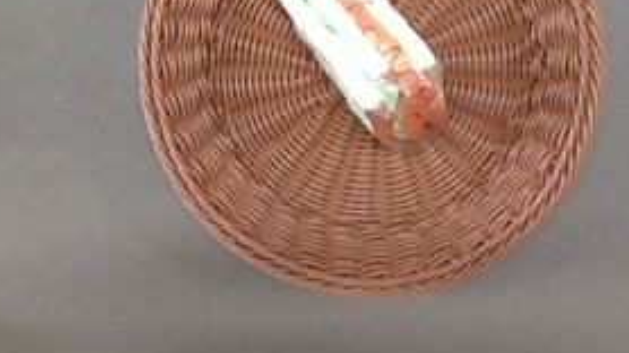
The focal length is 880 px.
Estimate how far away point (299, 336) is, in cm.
64.7
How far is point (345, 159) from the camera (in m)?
0.61
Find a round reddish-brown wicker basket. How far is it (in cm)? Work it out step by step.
Location: (268, 157)
Edges: (141, 58), (602, 58)
Span in the image = 602 - 141 = 461 px
Actual span ≈ 28.8 cm
Distance from the camera = focal length · actual span / span in the image = 880 · 28.8 / 461 = 55.0 cm
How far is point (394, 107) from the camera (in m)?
0.49
